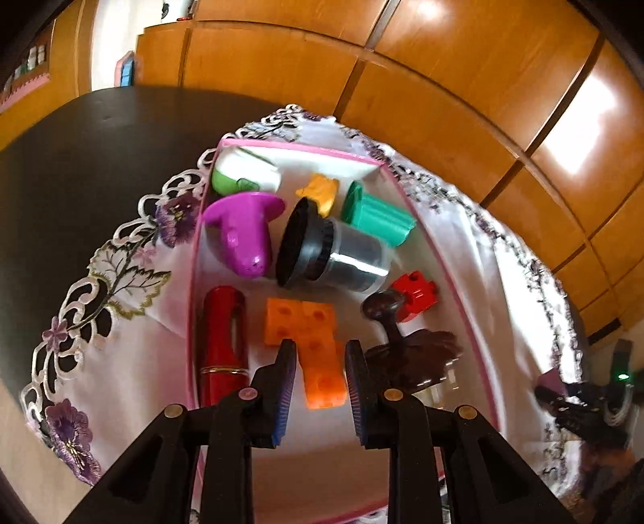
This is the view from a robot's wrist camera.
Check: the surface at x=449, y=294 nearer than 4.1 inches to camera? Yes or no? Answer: no
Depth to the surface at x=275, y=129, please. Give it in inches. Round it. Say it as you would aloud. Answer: twelve inches
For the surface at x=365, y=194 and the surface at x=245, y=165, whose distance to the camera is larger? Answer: the surface at x=365, y=194
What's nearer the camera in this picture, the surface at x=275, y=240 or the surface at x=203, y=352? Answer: the surface at x=203, y=352
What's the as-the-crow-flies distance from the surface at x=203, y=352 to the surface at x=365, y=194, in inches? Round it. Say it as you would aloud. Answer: seven inches
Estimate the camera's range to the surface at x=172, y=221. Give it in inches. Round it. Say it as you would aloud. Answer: seven inches
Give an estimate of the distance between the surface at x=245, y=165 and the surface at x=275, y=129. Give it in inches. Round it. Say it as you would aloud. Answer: eight inches
